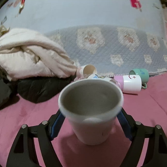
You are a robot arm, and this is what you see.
[INFO] Euclidean the pink blanket seen at (155, 102)–point (134, 46): 44 centimetres.
[INFO] the pink blanket seen at (155, 102) camera depth: 21 centimetres.
[INFO] proximity winner point (133, 116) vs point (41, 110): Point (133, 116).
[INFO] point (134, 46) to point (125, 103) depth separation: 22 centimetres.
[INFO] point (89, 69) depth (from camera): 37 centimetres.
[INFO] point (29, 120) vs point (37, 100) farther: Point (37, 100).
